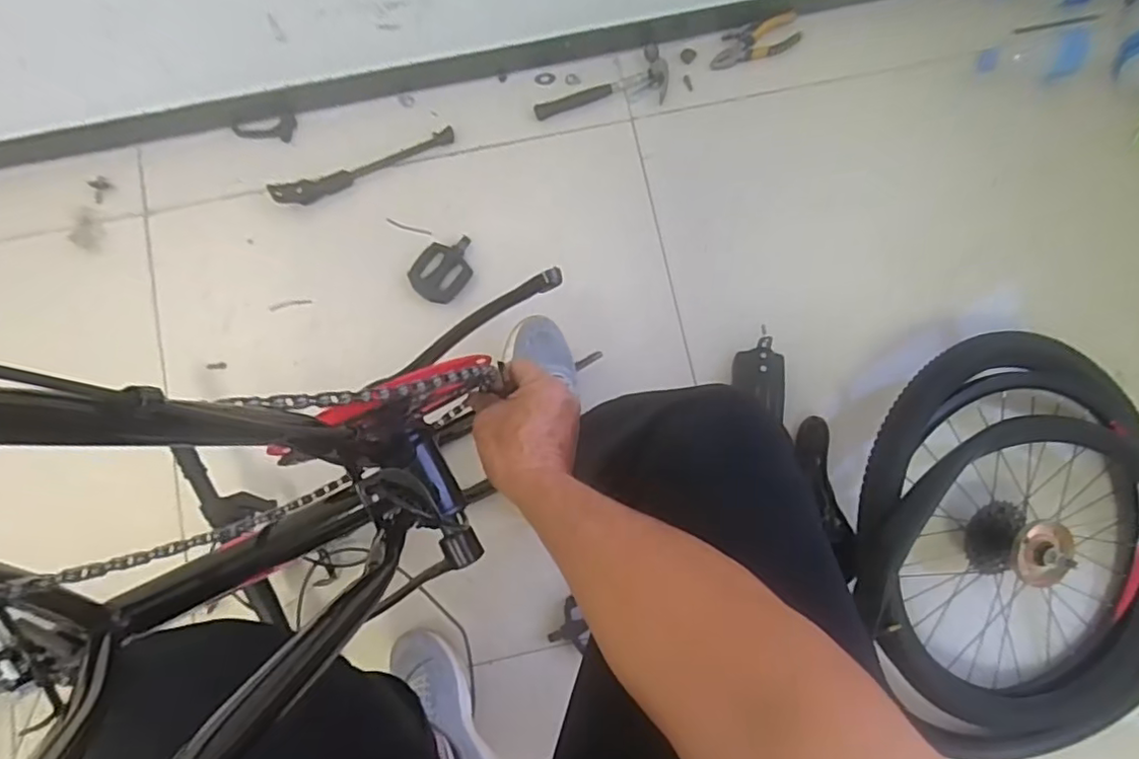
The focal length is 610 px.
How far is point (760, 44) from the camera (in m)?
0.98
